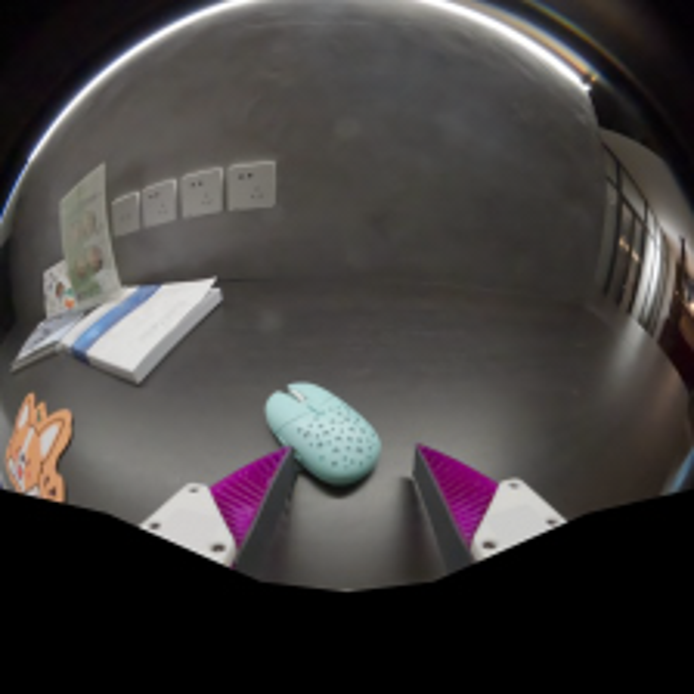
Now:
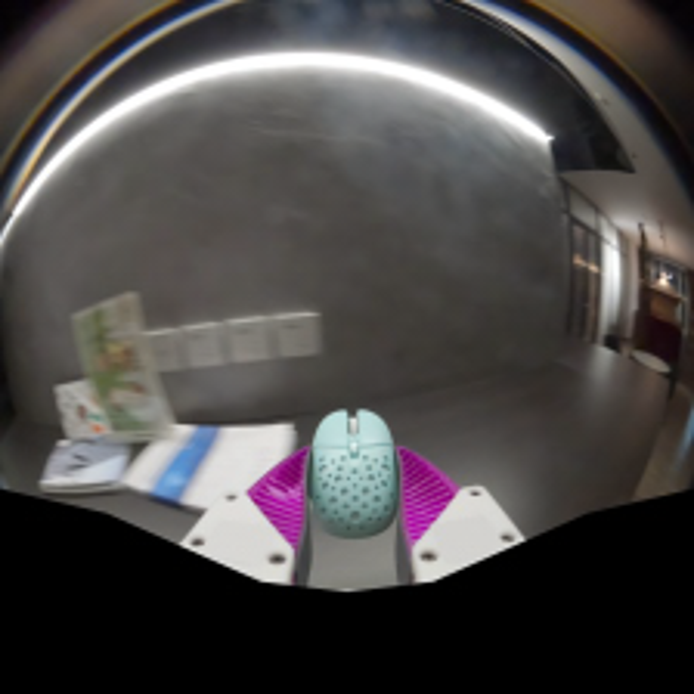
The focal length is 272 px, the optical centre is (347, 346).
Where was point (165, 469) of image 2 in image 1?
[91, 324]
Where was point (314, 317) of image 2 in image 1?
[272, 166]
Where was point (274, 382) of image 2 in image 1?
[223, 240]
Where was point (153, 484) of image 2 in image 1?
[76, 339]
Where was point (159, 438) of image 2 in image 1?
[107, 301]
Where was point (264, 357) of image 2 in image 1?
[215, 211]
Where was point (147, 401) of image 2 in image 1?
[103, 265]
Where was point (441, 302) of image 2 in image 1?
[440, 173]
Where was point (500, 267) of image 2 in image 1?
[523, 162]
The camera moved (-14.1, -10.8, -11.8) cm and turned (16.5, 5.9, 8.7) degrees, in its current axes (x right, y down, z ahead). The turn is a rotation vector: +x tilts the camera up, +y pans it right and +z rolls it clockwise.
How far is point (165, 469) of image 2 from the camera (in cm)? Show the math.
Same point in image 1: (91, 324)
Lens distortion: too large to triangulate
Depth by eye ≈ 36.0 cm
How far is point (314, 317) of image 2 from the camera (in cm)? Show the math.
Same point in image 1: (272, 166)
Lens distortion: too large to triangulate
Depth by eye ≈ 55.4 cm
